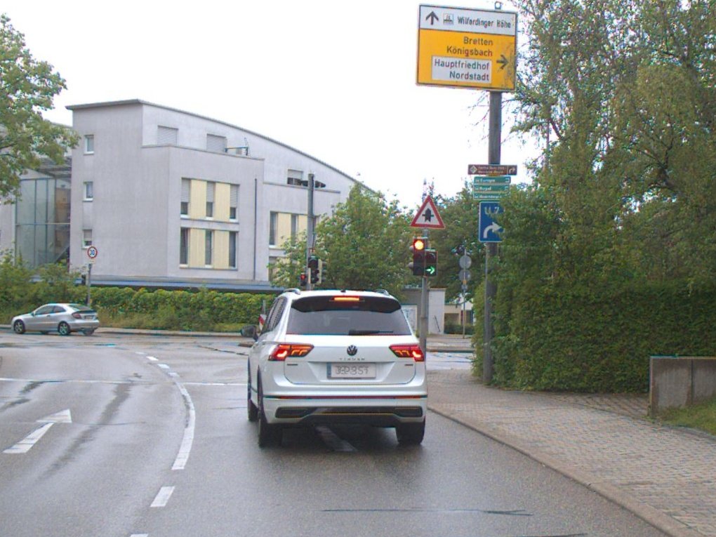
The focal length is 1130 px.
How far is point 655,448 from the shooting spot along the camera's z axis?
455 inches

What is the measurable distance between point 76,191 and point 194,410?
2266 inches

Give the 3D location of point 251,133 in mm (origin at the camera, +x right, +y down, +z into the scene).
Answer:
(-6945, -8422, 75152)

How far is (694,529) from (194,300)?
51.2m

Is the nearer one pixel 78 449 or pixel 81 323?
pixel 78 449

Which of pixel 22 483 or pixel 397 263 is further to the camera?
pixel 397 263

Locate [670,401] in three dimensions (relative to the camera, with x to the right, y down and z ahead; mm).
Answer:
(3905, 1581, 13972)

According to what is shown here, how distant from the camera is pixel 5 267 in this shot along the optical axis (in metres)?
76.3

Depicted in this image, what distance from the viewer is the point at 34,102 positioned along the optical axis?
2345 cm

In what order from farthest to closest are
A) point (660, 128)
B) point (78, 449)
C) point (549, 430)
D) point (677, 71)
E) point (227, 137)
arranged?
point (227, 137), point (660, 128), point (677, 71), point (549, 430), point (78, 449)

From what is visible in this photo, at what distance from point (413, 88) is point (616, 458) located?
12.2 meters

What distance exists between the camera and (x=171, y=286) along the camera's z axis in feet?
213

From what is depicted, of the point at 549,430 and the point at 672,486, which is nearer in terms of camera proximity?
the point at 672,486

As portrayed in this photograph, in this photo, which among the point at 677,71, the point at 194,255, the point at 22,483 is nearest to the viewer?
the point at 22,483

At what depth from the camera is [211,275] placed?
227 feet

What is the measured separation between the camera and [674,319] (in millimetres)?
19090

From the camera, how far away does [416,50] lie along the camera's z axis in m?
21.8

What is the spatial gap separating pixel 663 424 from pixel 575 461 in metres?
2.86

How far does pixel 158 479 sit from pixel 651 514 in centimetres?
439

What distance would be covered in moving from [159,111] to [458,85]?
162 ft

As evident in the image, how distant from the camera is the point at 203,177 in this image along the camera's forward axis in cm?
6881

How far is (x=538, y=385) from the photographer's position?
19893 millimetres

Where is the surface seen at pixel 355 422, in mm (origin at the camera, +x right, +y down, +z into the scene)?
(-21, 1483, 11458)
